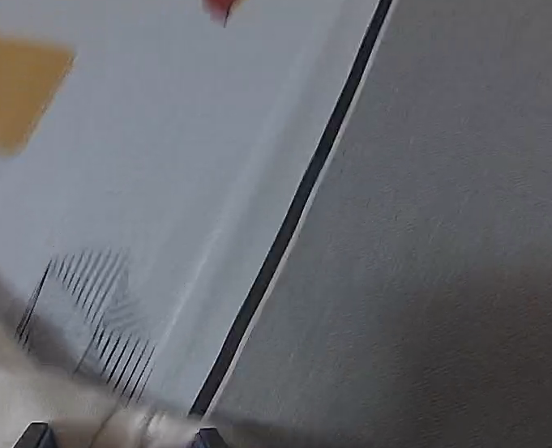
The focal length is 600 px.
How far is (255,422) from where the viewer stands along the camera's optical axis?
182 millimetres

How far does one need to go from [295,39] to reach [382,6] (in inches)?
1.53

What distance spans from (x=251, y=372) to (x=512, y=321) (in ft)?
0.276

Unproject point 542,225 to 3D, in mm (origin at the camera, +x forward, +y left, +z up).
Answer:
(185, -88, 2)

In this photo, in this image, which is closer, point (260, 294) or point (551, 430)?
point (551, 430)

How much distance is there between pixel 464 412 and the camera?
0.169 m

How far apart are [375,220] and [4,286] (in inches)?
5.72

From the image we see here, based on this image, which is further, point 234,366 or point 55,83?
point 55,83

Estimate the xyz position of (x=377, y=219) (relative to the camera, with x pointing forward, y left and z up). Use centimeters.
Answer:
(19.9, -3.4, 0.2)

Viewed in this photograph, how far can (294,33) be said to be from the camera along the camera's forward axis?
0.238 meters

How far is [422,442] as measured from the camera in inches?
6.62

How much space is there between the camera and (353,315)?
188mm

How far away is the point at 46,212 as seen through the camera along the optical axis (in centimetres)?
23.4

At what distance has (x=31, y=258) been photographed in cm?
22.7

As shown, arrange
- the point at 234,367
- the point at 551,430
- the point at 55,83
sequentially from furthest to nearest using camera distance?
the point at 55,83
the point at 234,367
the point at 551,430

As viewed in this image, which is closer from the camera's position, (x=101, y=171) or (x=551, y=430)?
(x=551, y=430)

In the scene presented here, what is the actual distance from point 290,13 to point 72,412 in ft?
0.580

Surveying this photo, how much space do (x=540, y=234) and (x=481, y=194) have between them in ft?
0.077

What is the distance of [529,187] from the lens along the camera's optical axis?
0.191 m

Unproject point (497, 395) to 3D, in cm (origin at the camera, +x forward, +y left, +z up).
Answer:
(16.9, -6.8, -4.8)

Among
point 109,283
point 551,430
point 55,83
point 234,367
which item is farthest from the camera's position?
point 55,83

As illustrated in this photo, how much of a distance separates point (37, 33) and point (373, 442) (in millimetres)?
242

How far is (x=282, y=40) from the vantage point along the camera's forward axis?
0.238 m
